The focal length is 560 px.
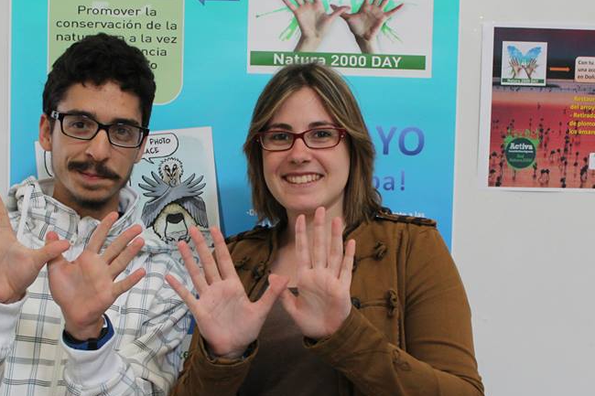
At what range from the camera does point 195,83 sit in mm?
1422

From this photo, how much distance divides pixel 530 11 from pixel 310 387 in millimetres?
1116

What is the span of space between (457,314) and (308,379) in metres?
0.30

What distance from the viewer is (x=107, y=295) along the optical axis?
955mm

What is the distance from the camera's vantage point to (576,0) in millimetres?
1526

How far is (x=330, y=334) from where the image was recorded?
92cm

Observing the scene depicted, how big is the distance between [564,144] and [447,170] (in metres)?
0.32

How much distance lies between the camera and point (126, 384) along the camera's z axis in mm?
989

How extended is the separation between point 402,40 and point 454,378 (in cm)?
87

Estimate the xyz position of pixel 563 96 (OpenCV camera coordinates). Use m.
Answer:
(0.69, -0.26, 1.53)

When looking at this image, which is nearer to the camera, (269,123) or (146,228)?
(269,123)

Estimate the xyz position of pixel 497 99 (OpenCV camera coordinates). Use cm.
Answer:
(52, -26, 150)

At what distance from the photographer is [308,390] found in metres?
1.05

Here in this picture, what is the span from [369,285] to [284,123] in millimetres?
363

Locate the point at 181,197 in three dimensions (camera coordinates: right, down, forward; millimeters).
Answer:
(-298, -2, 1419)

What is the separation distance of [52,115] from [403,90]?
0.86 metres

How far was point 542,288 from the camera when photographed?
150 centimetres

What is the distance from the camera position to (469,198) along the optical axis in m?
1.49

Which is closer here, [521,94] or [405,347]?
[405,347]

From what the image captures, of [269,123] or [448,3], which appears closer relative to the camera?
[269,123]

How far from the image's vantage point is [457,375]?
3.26 ft
